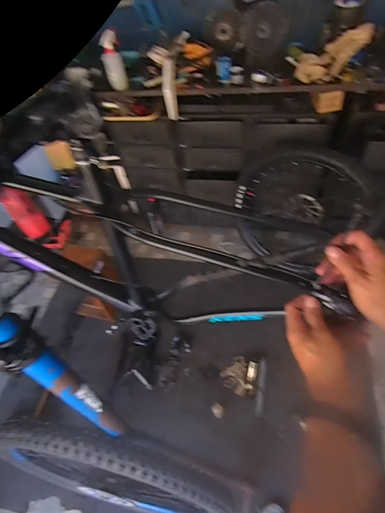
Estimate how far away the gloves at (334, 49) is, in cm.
126.4
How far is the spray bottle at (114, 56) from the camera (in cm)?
138.0
